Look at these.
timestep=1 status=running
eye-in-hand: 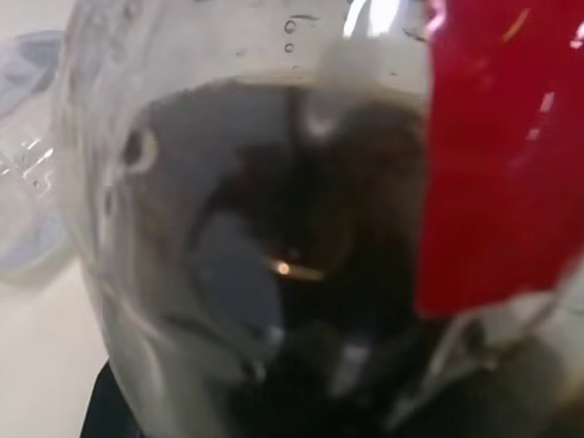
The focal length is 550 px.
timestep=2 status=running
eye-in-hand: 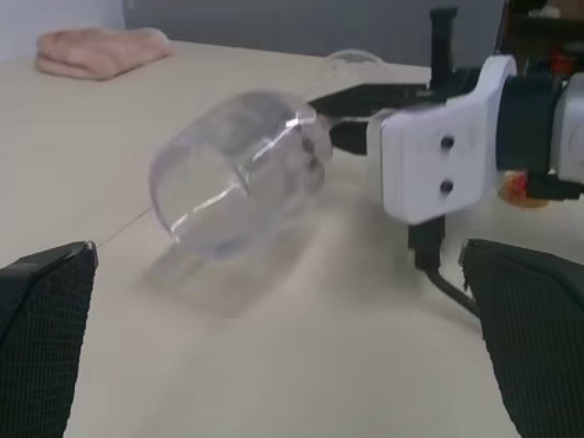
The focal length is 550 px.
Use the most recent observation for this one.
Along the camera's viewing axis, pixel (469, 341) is 271 mm out.
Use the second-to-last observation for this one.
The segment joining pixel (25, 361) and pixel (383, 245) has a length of 128 mm.
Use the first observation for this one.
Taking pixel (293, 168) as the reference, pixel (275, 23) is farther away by 45 mm.
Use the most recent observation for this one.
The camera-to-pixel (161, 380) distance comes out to 245 mm.
